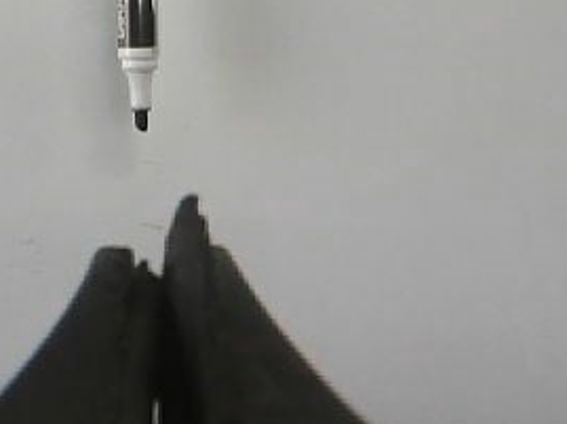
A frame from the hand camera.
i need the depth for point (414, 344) 41.4 cm, roughly.
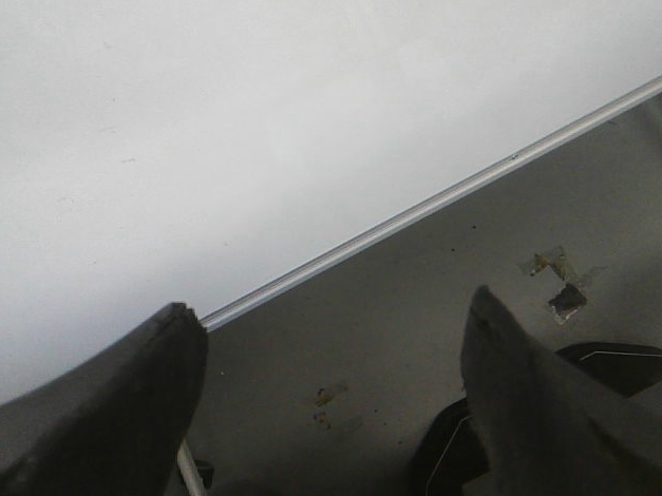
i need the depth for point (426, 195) 43.6 cm, roughly.
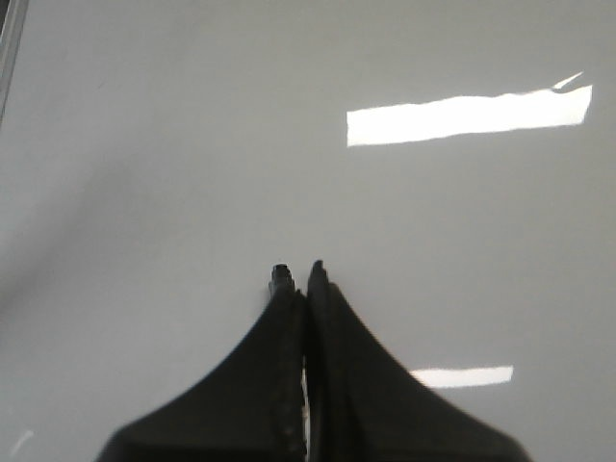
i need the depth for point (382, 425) 6.3 cm, roughly.
